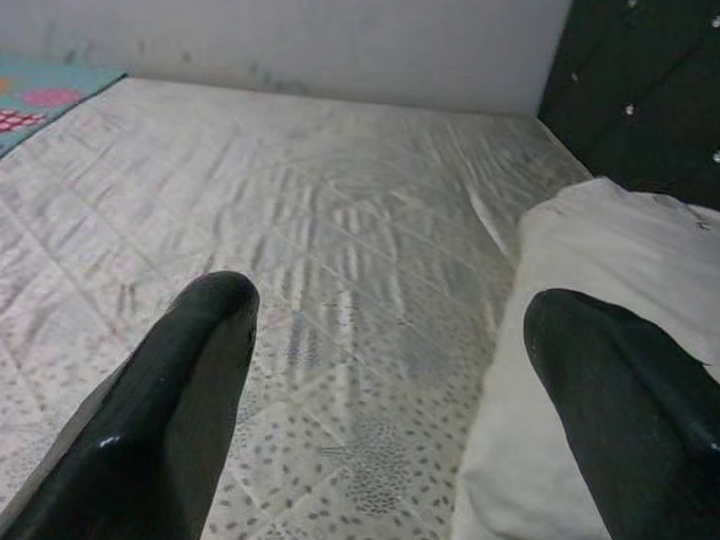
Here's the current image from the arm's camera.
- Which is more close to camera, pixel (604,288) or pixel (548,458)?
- Pixel (548,458).
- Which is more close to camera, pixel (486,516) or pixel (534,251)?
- Pixel (486,516).
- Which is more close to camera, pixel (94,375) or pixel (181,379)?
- Pixel (181,379).
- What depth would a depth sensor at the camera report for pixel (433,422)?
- 516 mm.
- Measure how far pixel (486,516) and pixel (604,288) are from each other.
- 263 mm.
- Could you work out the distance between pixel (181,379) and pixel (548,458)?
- 389 mm.
